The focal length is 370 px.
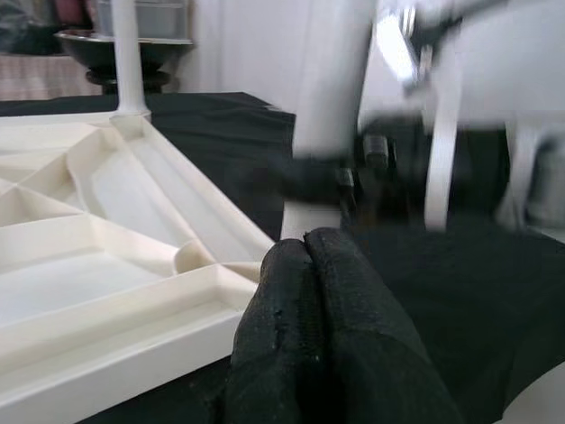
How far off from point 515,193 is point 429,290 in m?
0.171

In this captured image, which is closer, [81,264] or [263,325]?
[263,325]

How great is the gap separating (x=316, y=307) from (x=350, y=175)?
121mm

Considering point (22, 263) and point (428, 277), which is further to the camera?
point (428, 277)

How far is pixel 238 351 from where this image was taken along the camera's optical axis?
6.3 cm

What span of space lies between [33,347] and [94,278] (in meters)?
0.085

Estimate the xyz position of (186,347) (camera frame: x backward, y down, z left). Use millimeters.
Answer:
(-190, 70, 50)

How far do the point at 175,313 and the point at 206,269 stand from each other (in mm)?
31

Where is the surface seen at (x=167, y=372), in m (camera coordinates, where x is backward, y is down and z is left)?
(-0.186, 0.081, 0.059)

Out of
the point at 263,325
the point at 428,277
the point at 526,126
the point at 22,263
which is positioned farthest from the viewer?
the point at 428,277

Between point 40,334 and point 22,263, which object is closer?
point 40,334

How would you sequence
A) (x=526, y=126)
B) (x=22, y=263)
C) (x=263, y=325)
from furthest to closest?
(x=22, y=263), (x=526, y=126), (x=263, y=325)

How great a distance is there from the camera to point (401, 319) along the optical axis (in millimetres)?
63

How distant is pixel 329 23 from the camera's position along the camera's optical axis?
0.165 meters

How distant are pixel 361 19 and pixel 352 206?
0.087 m

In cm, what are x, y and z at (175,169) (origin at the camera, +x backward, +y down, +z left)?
(-44.0, -5.2, 12.9)

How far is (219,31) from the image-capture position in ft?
3.331

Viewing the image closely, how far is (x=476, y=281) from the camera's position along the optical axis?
337 millimetres

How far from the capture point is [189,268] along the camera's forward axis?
25.8cm

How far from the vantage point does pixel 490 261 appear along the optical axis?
0.373 m

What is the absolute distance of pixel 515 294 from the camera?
327mm

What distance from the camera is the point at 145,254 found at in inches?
10.77

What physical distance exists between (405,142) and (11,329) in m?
0.204
